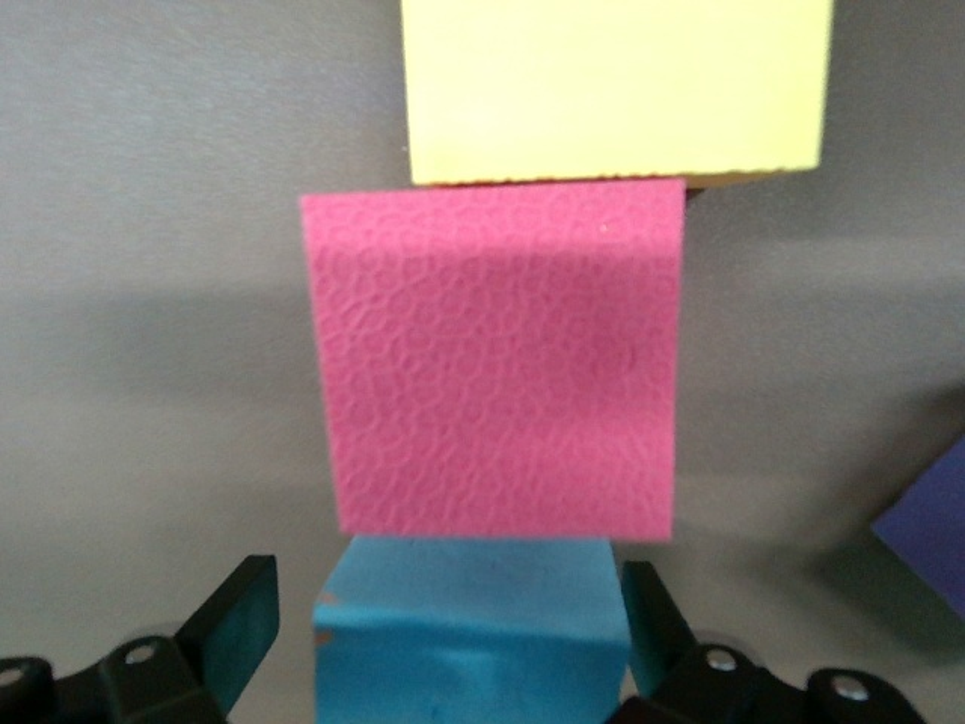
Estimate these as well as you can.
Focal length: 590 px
Report the horizontal and vertical correction that brings the gripper in line with the red block at column 490, row 362. Answer in inches.

0.4 right / 2.7 up

How far is the blue block at column 468, row 634 from the end effector fingertips? Answer in inches. Number only.

2.2

